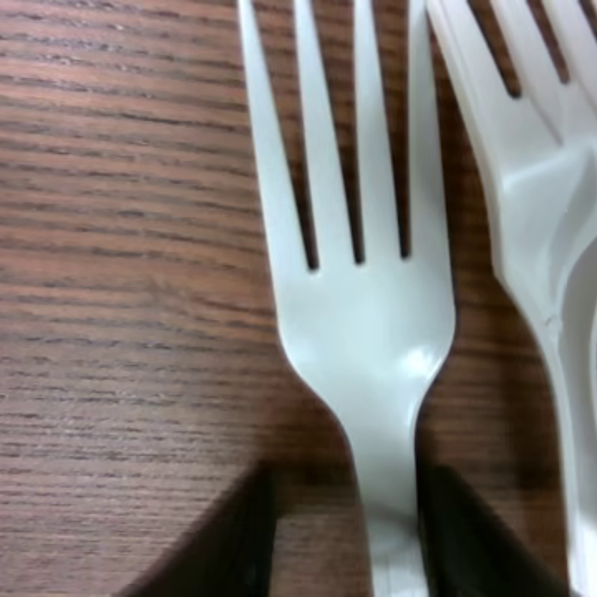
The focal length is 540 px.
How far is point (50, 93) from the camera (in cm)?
7.3
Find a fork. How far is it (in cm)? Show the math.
Position in the image: (364, 312)
Endpoints: (275, 304), (450, 284)
Span in the image = √((450 - 275)² + (304 - 284)²) = 176 px
Real span ≈ 2.7 cm
Depth = focal length · real span / span in the image = 540 · 2.7 / 176 = 8.3 cm
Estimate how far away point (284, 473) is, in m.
0.095
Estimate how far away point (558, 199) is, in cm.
7.3
